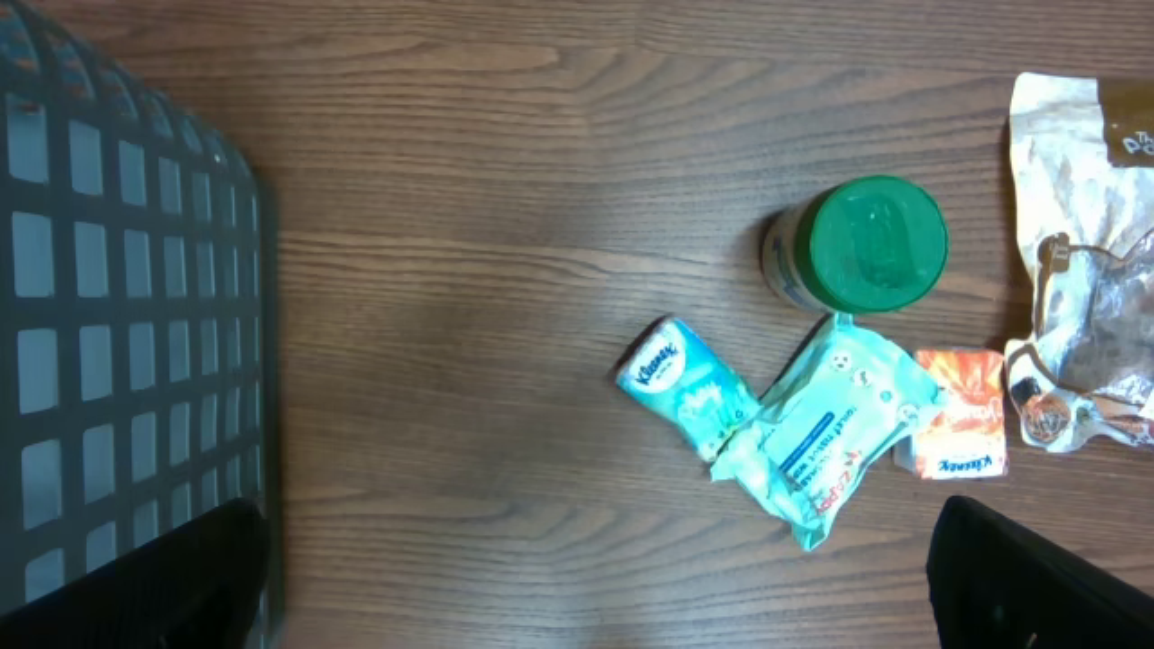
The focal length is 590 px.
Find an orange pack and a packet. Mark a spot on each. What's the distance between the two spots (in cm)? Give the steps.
Orange pack: pixel (956, 449), depth ≈ 33.0 cm
Packet: pixel (855, 397), depth ≈ 33.1 cm
Offset in the image plane ≈ 6.5 cm
Depth offset = 33.1 - 33.0 = 0.1 cm
Straight-line distance = √(offset in the image plane² + depth offset²) = √(6.5² + 0.1²) = 6.5 cm
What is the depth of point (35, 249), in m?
0.181
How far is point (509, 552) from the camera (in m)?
0.374
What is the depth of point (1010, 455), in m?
0.358
